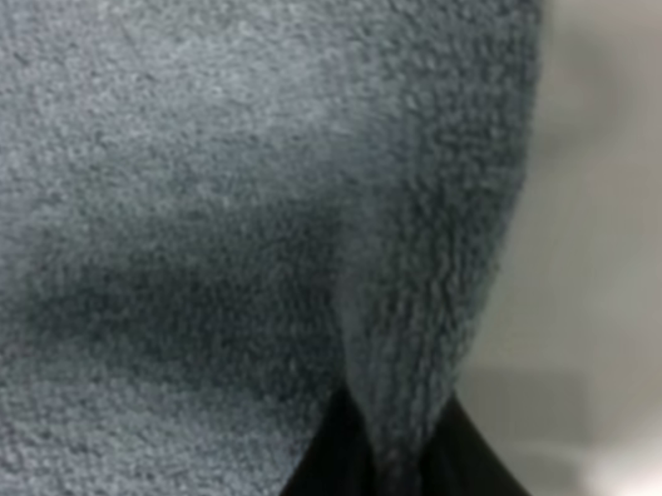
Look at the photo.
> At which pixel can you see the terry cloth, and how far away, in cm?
column 204, row 207, 11 centimeters
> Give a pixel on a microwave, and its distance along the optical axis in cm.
microwave not visible
